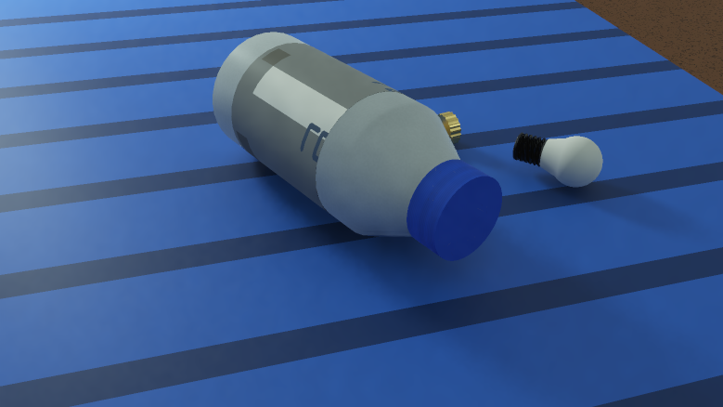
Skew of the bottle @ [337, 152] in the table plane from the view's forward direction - 38°
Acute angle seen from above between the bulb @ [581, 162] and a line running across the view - 32°
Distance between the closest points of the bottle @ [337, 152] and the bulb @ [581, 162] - 4 cm
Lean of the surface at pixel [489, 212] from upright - 0°
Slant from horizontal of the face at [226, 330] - 0°
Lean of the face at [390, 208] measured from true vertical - 2°
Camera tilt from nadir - 56°
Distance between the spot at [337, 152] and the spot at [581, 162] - 10 cm
